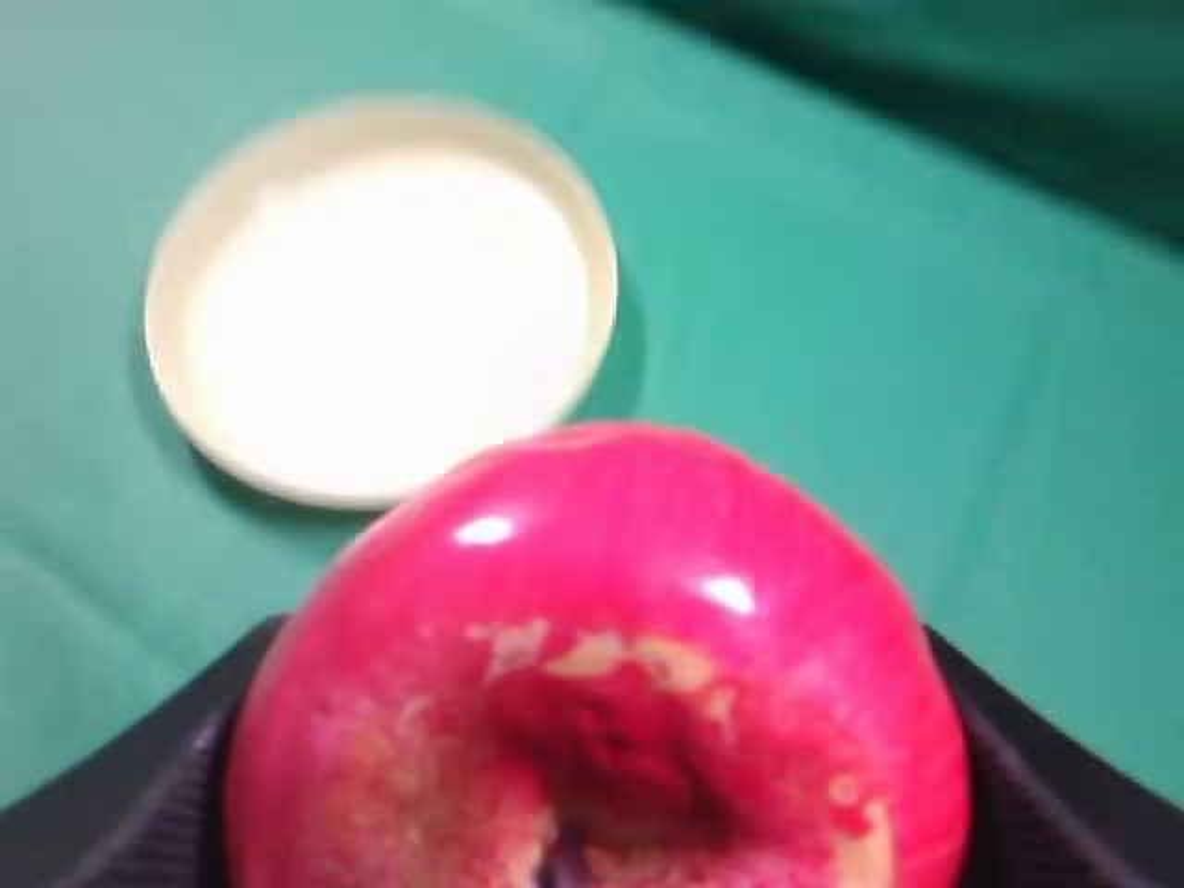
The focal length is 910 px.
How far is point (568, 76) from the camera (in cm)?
45.1
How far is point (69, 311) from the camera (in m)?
0.38
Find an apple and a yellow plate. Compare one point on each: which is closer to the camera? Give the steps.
Apple: pixel (602, 668), depth ≈ 7.4 cm
Yellow plate: pixel (380, 298), depth ≈ 38.6 cm
Compare the depths: 7.4 < 38.6
Closer to the camera: apple
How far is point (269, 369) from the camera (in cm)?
36.8
